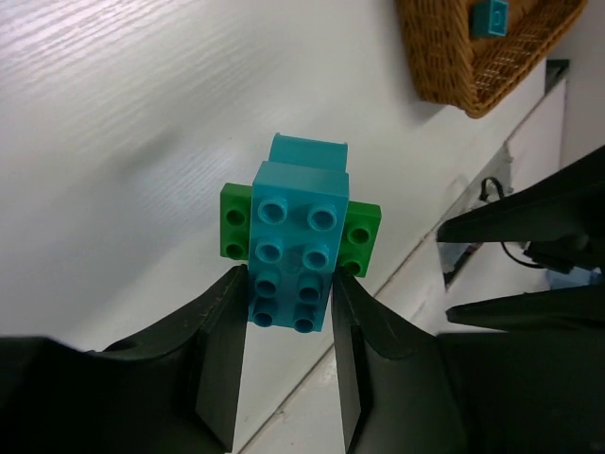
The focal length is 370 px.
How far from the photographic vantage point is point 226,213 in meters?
0.132

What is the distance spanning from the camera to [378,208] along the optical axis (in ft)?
0.475

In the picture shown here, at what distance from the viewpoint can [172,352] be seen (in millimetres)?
65

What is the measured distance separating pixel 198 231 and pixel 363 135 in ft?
0.586

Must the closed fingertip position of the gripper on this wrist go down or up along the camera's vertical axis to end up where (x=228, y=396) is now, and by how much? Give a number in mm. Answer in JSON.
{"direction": "down", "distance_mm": 30}

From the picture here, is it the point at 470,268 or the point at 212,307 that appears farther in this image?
the point at 470,268

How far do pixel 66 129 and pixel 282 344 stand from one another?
0.841 ft

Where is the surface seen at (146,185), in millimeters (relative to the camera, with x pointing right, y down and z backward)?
(-100, -26, -231)

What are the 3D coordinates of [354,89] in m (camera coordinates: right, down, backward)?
(0.042, -0.121, -0.322)

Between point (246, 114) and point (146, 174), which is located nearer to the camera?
point (146, 174)

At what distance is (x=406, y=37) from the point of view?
0.339m

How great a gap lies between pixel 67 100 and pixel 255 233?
0.144 meters

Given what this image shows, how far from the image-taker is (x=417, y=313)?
0.519m

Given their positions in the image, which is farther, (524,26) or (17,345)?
(524,26)

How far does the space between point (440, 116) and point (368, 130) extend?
126 mm

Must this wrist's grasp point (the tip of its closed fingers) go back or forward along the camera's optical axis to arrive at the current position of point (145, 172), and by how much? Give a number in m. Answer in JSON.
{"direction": "forward", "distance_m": 0.079}

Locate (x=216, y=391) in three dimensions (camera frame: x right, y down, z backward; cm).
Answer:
(-2.2, 4.0, -9.1)

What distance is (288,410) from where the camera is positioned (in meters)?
0.392

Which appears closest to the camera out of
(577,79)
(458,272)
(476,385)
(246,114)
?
(476,385)

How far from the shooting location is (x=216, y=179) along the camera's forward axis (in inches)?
10.30

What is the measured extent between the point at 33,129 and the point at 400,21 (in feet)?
0.983

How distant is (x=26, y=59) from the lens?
0.177 m

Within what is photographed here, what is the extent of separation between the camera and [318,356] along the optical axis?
403 millimetres

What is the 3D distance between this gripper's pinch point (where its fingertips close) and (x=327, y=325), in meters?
0.266

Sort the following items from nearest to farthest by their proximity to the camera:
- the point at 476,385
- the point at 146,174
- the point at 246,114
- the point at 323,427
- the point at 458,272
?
the point at 476,385, the point at 146,174, the point at 246,114, the point at 323,427, the point at 458,272

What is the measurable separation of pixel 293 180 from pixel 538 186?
10.6 centimetres

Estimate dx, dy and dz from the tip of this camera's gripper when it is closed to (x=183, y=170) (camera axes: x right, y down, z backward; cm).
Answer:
(-7.4, -5.6, -9.5)
